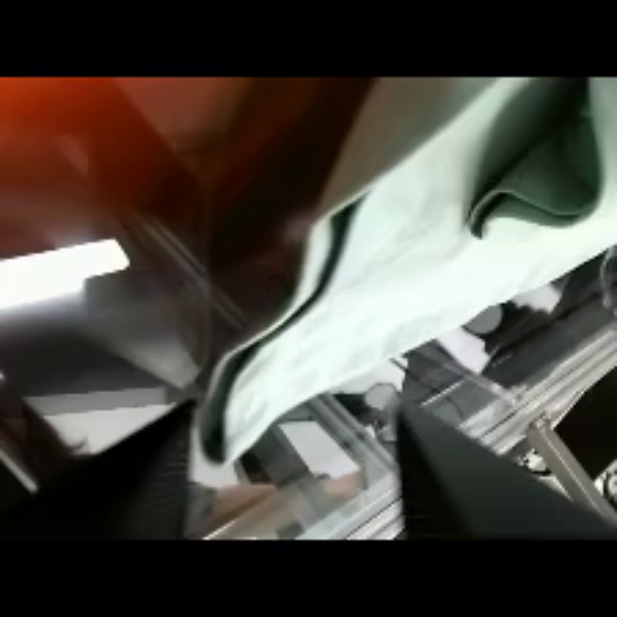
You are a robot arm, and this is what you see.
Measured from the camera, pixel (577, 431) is 76 cm away.
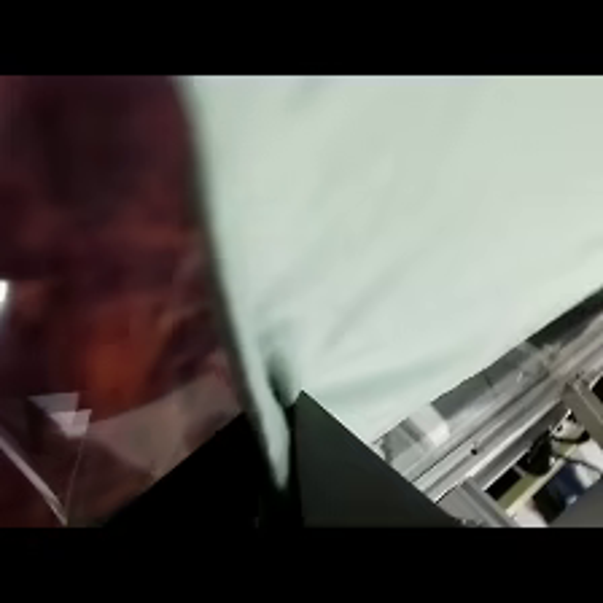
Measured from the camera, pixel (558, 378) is 58 cm away.
